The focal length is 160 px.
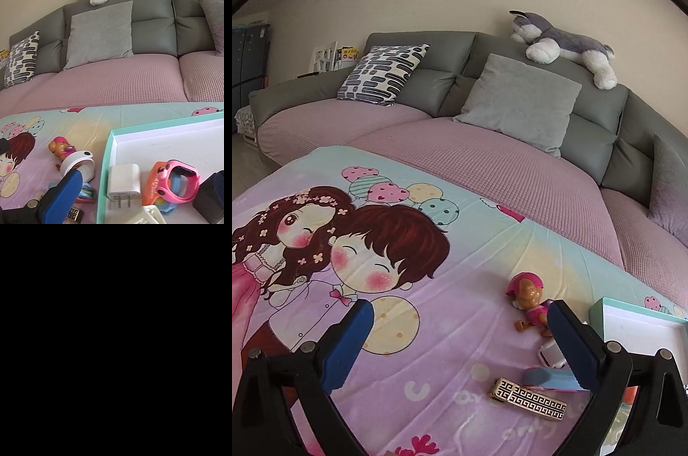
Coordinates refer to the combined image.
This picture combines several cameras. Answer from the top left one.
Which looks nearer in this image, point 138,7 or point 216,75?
point 216,75

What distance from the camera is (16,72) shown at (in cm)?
101.8

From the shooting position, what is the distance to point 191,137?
24.0 cm

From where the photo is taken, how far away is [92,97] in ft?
1.670

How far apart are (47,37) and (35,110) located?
81.2cm

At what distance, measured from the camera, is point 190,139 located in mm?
237

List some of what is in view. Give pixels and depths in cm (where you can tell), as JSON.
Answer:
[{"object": "pink watch", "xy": [180, 184], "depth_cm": 16.6}, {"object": "shallow tray", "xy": [105, 174], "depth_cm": 20.9}, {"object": "black block", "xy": [209, 199], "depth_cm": 11.0}, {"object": "white plug adapter", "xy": [124, 181], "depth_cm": 18.2}, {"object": "white wristband", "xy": [78, 163]}]

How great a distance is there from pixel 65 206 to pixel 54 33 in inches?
50.14

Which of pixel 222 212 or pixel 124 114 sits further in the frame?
pixel 124 114

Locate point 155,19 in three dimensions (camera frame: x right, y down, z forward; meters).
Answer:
(0.235, -0.568, 0.824)

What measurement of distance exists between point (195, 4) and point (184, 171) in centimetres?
97.8

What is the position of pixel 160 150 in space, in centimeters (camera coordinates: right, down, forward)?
(7.6, 6.2, 23.8)

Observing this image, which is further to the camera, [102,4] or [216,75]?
[102,4]

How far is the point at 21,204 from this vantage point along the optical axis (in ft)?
0.712

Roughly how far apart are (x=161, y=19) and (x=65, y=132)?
0.853m

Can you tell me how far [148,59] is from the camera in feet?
2.303

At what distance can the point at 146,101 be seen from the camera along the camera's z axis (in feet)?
1.397

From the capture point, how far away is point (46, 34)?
1.075m
